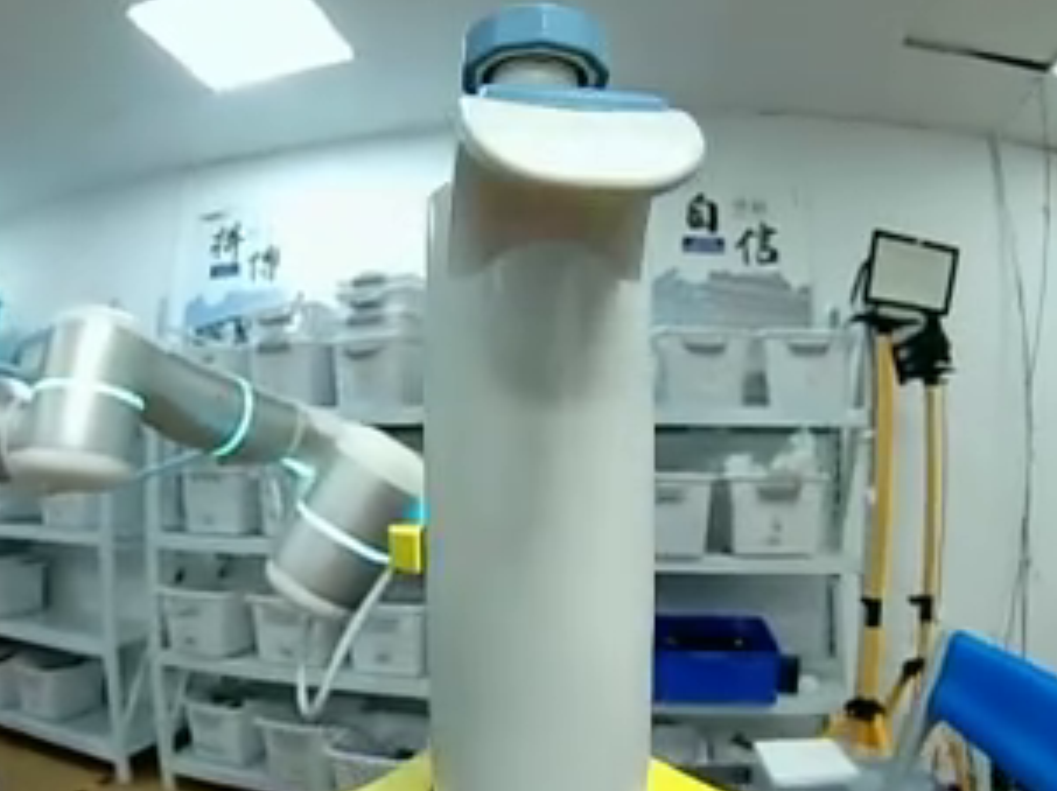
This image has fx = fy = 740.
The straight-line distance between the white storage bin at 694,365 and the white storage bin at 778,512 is 48.6 centimetres.
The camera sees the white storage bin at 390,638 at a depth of 222.5 centimetres.
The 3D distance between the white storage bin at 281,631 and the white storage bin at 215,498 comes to 51.7 centimetres.
